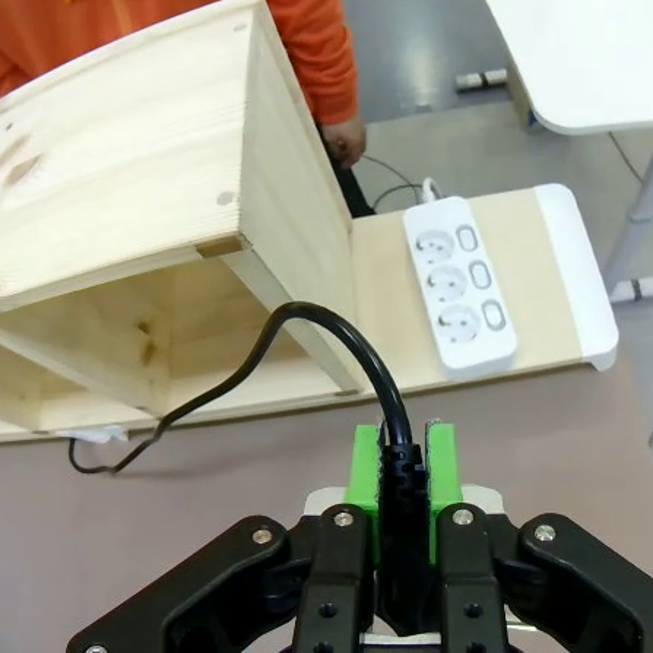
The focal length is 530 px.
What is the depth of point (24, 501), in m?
0.55
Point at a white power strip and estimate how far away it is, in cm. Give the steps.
Position in the image: (469, 317)
Edge pixels: (424, 299), (495, 276)
Size in pixels = sqrt((495 - 424)^2 + (299 - 276)^2) = 75 px
True size ≈ 6.8 cm
Depth = focal length * true size / size in pixels = 530 * 6.8 / 75 = 48.1 cm
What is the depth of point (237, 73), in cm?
27.1
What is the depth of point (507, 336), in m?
0.45
